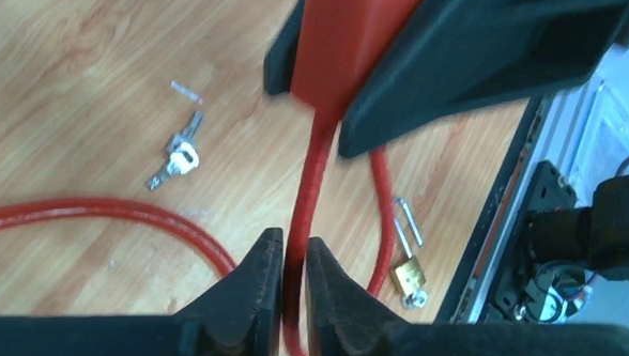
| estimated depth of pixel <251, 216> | 35.0 centimeters |
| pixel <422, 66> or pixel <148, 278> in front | pixel <422, 66> |
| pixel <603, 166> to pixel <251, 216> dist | 52.9 centimeters |
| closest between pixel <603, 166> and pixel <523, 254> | pixel <523, 254> |
